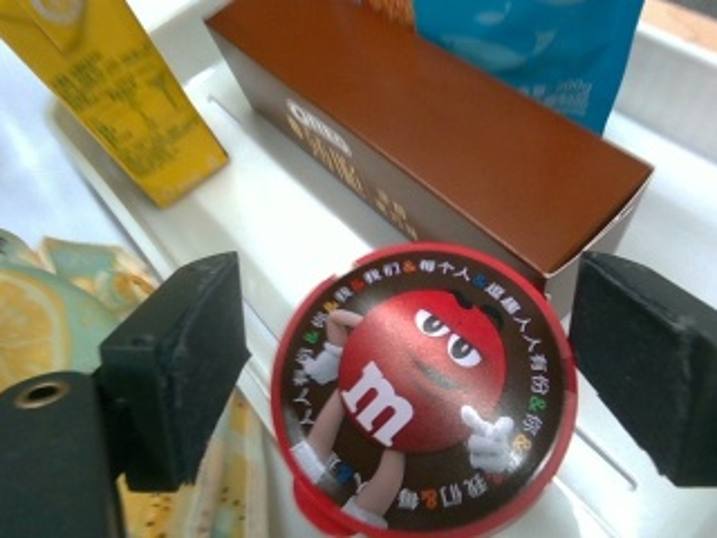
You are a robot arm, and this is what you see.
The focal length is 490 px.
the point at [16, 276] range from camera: 157 millimeters
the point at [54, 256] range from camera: 205 millimeters
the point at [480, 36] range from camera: 171 millimeters
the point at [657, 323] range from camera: 71 millimeters
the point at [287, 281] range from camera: 206 millimeters
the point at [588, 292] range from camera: 86 millimeters
